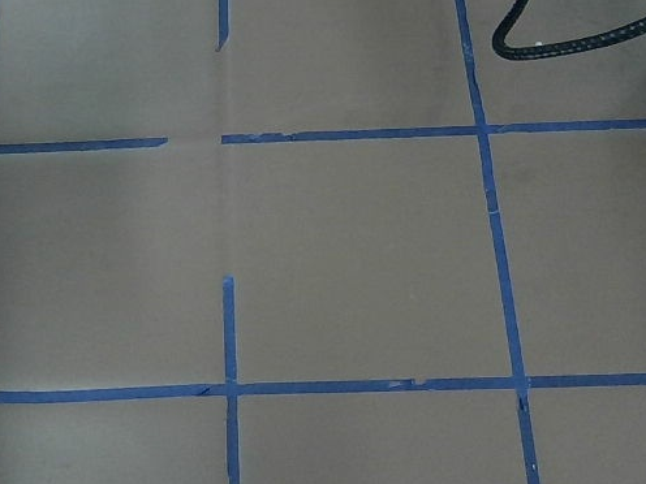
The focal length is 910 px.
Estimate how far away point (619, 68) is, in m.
0.896
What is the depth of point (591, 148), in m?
0.862
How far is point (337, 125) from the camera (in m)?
0.886
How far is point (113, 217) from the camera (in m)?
0.860
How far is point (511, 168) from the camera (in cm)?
85.9
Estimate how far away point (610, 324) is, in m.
0.793
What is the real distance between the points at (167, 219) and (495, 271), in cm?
30.3
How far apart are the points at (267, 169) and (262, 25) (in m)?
0.163
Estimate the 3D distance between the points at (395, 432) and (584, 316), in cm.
19.7
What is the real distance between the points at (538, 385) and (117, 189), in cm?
41.3
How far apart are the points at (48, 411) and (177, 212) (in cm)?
21.2
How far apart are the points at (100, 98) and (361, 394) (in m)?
0.377
